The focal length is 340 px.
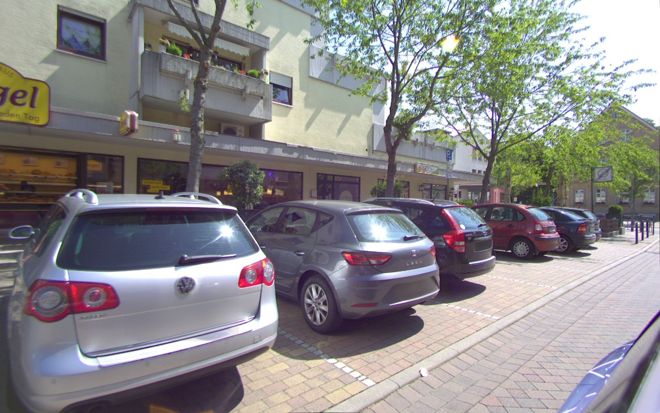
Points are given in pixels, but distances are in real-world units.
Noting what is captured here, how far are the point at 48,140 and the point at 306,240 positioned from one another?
9525 millimetres

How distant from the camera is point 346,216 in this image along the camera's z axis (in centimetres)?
387

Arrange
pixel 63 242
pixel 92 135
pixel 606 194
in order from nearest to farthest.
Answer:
pixel 63 242
pixel 92 135
pixel 606 194

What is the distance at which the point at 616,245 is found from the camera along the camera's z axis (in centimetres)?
1346

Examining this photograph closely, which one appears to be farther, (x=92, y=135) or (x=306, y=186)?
(x=306, y=186)

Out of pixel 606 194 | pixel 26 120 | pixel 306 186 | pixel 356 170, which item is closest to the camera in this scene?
pixel 26 120

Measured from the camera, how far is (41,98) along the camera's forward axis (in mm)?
7691

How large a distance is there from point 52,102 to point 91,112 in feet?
3.04

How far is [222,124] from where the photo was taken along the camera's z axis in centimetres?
1204

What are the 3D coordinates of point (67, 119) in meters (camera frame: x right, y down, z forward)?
(-6.19, -1.91, 8.19)

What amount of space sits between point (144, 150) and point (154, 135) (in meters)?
2.11

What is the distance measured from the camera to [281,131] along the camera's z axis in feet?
47.6

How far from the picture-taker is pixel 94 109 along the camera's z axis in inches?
402

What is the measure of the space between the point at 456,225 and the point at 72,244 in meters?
5.02

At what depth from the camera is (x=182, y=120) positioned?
468 inches

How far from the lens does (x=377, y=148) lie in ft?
60.1

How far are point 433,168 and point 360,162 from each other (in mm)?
5422

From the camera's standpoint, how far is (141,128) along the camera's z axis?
9188 mm

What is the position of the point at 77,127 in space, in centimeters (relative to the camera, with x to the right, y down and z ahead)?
(-603, -175, 829)

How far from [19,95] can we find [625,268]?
47.8ft

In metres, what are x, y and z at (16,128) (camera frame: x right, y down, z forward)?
(-7.53, -1.74, 8.30)

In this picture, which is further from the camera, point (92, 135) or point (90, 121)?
point (92, 135)
